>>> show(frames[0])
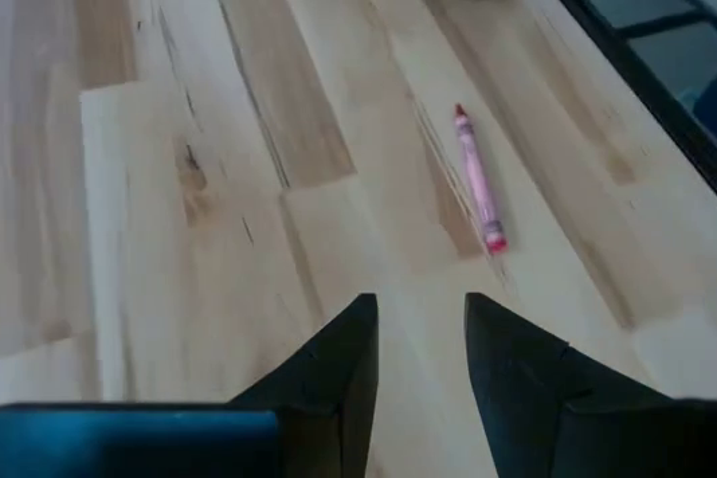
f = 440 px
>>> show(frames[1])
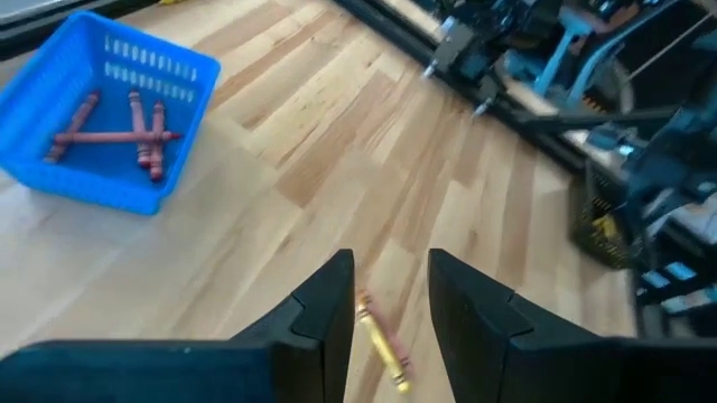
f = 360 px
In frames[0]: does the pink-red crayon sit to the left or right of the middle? right
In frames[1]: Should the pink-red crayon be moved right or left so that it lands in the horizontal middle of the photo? right
